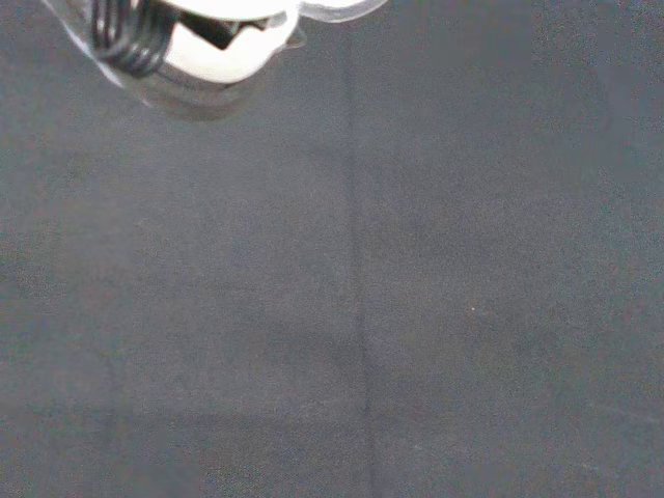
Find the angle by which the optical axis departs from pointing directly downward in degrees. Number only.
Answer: 37
